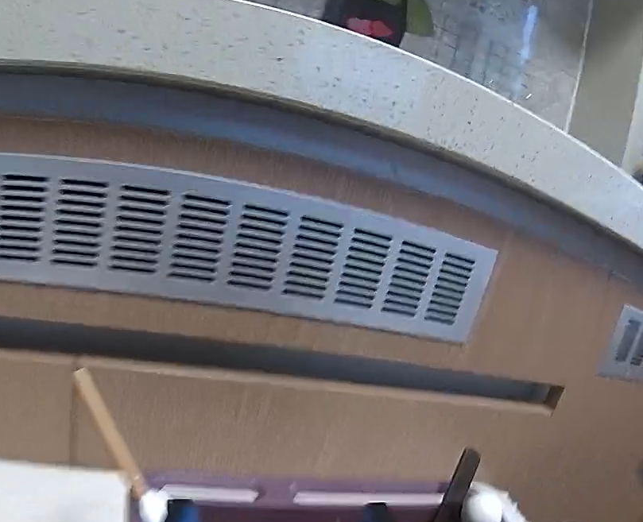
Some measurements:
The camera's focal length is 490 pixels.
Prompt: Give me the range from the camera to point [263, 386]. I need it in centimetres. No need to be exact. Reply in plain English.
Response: Relative to the camera, point [263, 386] sits at a depth of 34 cm.

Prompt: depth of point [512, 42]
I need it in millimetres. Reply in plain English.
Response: Measured from the camera, point [512, 42] is 942 mm away.

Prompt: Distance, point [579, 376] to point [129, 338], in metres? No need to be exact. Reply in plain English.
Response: The 3D distance between point [579, 376] and point [129, 338] comes to 0.42 m.

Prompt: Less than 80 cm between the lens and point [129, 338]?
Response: Yep.

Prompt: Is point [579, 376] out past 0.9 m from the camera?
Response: Nope.

